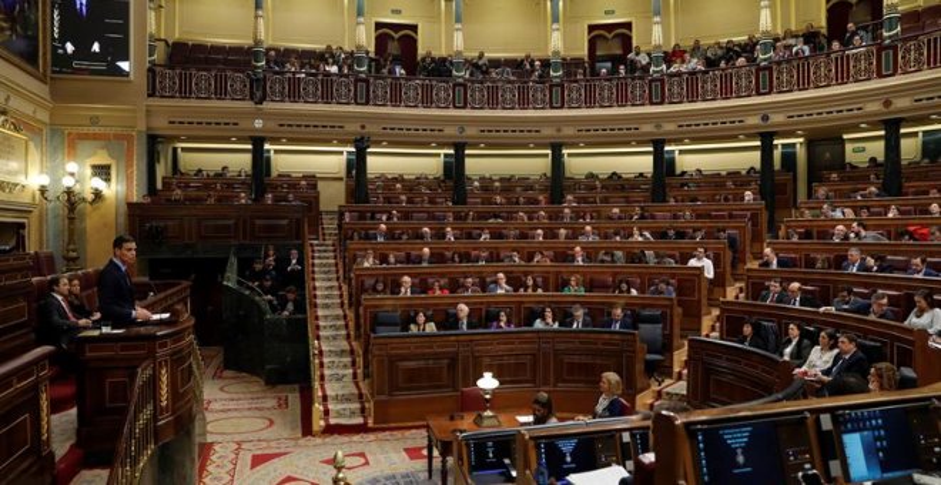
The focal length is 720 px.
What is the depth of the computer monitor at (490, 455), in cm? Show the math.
Opposite edges: (460, 440), (513, 440)
Actual size ~ 32.7 cm
Apparent size = 513 - 460 = 53 px
Distance = focal length * actual size / apparent size = 720 * 32.7 / 53 = 444.2 cm
